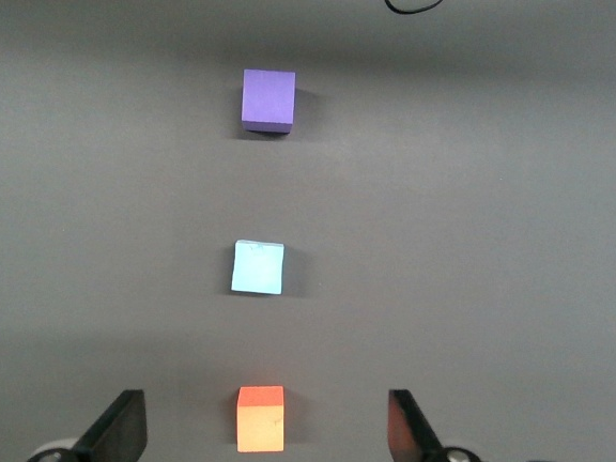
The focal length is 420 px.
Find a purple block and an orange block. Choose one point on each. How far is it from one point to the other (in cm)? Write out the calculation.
Purple block: pixel (270, 98), depth ≈ 49.8 cm
Orange block: pixel (260, 418), depth ≈ 54.0 cm
Difference across the image ≈ 40.3 cm
Depth difference = 54.0 - 49.8 = 4.2 cm
Straight-line distance = √(difference across the image² + depth difference²) = √(40.3² + 4.2²) = 40.5 cm
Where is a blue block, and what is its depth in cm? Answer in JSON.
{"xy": [258, 267], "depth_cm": 53.3}
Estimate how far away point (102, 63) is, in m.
0.537
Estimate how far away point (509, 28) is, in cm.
55.3
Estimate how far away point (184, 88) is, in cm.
54.5
